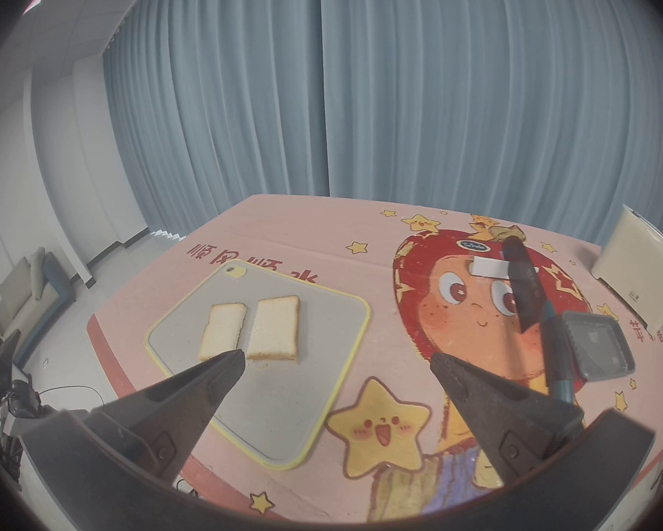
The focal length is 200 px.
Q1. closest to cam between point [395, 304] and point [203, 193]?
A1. Point [395, 304].

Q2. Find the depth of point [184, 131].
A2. ~113.0 cm.

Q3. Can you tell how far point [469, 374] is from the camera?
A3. ~6.5 cm.

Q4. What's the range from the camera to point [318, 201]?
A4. ~51.6 cm.

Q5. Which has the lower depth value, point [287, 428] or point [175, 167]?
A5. Point [287, 428].

